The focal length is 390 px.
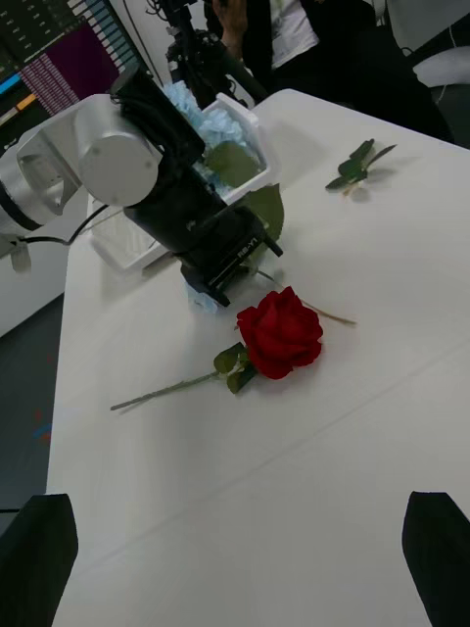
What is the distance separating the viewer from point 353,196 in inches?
22.49

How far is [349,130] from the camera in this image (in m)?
0.70

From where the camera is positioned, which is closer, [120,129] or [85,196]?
[120,129]

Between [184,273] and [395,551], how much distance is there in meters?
0.36

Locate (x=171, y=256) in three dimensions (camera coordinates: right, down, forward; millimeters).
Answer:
(-112, -113, 743)

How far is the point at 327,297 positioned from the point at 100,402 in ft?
1.19

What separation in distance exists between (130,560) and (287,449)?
0.20 meters

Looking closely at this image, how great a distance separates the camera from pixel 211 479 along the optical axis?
400mm

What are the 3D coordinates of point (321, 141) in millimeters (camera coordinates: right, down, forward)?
(173, -327, 722)

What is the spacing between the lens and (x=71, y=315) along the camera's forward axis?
2.643ft

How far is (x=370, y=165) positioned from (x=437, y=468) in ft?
1.53

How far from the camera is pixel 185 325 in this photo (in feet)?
1.92

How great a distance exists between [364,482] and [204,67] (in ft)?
3.43

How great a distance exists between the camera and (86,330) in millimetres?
734

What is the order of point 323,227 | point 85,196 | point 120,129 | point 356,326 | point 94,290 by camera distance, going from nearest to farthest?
point 120,129 < point 356,326 < point 323,227 < point 94,290 < point 85,196

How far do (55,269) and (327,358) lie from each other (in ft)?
8.27

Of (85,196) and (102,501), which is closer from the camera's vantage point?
(102,501)

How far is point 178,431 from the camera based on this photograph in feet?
1.52

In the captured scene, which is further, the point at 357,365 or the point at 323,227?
the point at 323,227

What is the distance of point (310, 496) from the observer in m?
0.34

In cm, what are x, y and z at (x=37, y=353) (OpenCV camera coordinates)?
(-119.6, 23.9, 238.2)

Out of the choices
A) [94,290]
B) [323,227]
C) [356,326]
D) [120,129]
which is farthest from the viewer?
[94,290]

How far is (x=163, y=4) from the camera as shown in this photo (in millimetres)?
937
